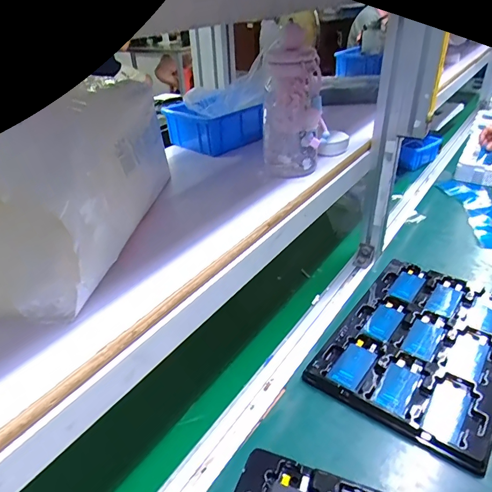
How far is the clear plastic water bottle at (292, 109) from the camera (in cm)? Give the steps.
Endpoints: (292, 22), (292, 178)
Actual size: about 21.3 cm
Size in pixels = 178 - 22 = 156 px
Focal length: about 410 px
Depth = focal length * actual size / size in pixels = 410 * 21.3 / 156 = 56.0 cm
